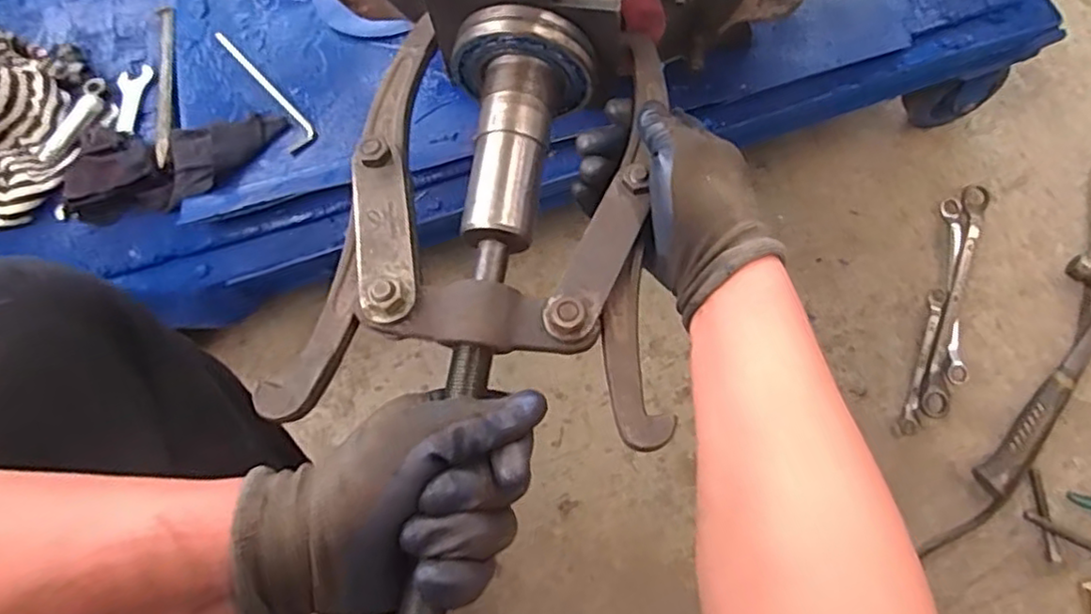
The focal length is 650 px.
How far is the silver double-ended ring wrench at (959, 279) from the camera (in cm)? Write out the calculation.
Edge pixels: (959, 199), (956, 385)
Physical size across the view ≈ 24.3 cm
Apparent size = √((959 − 956)² + (385 − 199)²) = 186 px
Depth = focal length × physical size ÷ apparent size = 650 × 24.3 ÷ 186 = 84.9 cm
